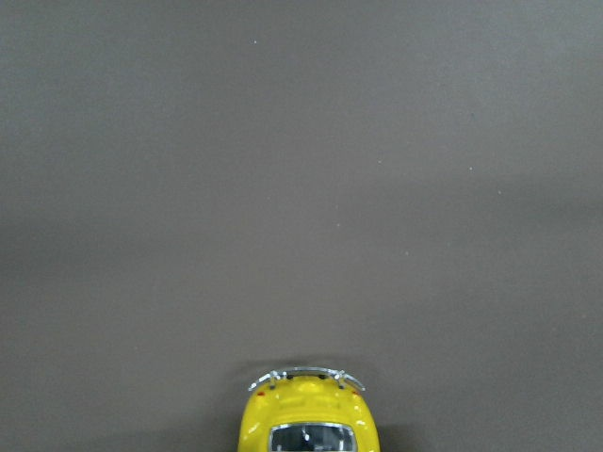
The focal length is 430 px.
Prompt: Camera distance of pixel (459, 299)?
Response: It's about 18.5 cm away.

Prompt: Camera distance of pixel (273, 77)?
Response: It's about 23.1 cm away.

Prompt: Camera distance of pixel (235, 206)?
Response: It's about 19.9 cm away.

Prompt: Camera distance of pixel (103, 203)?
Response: It's about 19.8 cm away.

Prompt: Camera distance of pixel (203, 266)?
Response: It's about 18.6 cm away.

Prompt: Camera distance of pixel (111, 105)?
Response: It's about 21.9 cm away.

